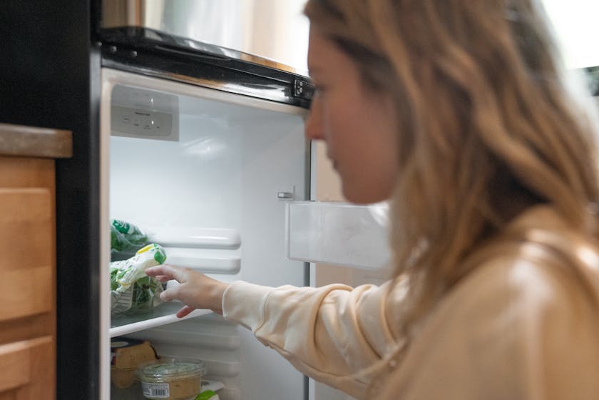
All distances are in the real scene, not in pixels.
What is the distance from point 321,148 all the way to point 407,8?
789 millimetres

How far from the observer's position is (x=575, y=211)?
478mm

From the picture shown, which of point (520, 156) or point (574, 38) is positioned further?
point (574, 38)

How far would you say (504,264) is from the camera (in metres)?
0.44

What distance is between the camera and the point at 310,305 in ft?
3.19

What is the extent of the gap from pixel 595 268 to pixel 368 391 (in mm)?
410

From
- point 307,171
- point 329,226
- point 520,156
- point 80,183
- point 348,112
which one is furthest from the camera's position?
point 307,171

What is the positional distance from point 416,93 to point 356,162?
0.40 ft

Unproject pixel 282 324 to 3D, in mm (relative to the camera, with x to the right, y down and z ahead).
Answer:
(-27, 198, 983)

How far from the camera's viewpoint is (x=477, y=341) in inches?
16.9

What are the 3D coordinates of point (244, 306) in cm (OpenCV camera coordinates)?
(-9, 17, 101)

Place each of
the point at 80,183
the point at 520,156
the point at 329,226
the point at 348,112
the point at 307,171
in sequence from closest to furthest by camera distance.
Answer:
the point at 520,156
the point at 348,112
the point at 80,183
the point at 329,226
the point at 307,171

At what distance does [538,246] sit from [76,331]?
2.24ft

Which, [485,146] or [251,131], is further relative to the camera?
[251,131]

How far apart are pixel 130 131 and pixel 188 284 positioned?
0.37 meters

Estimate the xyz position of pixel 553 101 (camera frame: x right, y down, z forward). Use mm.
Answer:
(212, -82, 515)

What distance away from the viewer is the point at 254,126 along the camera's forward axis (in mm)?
1432

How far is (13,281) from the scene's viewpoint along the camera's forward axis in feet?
2.72

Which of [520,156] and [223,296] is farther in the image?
[223,296]

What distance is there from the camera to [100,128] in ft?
2.89

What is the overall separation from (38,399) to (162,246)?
67cm

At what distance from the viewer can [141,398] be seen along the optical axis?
146 centimetres

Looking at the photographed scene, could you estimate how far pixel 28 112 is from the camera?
945mm
